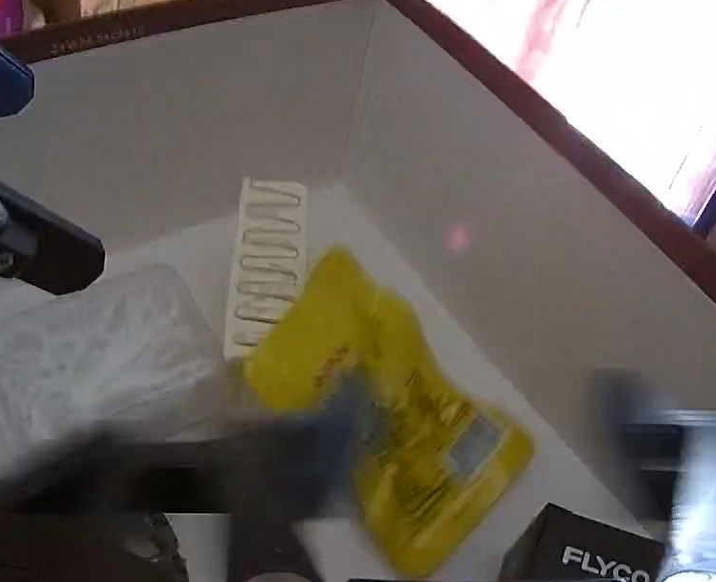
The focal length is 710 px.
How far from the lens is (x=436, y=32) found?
259 millimetres

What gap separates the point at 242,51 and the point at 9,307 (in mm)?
142

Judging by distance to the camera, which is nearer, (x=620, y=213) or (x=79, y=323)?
(x=620, y=213)

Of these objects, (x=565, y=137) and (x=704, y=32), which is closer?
(x=565, y=137)

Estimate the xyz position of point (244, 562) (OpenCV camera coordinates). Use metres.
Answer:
(-0.012, 0.027, 0.067)

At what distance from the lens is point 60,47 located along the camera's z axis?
216mm

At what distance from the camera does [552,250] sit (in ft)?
0.800

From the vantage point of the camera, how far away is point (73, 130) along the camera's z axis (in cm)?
24.4

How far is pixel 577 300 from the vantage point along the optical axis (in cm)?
24.2

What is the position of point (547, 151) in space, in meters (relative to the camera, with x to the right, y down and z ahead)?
(0.063, -0.047, 0.230)

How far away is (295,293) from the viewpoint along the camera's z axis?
0.253 metres

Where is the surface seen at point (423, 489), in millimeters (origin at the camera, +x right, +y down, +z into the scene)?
(20, 67, 234)

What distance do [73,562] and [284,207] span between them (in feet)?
0.720

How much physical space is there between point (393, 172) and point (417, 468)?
13.4 cm

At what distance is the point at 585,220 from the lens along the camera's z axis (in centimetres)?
22.6

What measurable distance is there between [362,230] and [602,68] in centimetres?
109.8

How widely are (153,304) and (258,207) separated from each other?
0.180 feet

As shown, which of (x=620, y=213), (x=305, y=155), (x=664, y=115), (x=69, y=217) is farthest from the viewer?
(x=664, y=115)

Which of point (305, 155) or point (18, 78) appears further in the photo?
point (305, 155)

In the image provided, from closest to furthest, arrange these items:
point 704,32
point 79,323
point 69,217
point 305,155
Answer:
point 79,323
point 69,217
point 305,155
point 704,32

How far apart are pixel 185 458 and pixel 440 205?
218mm

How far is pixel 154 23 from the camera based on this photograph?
231mm

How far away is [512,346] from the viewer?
0.925 feet
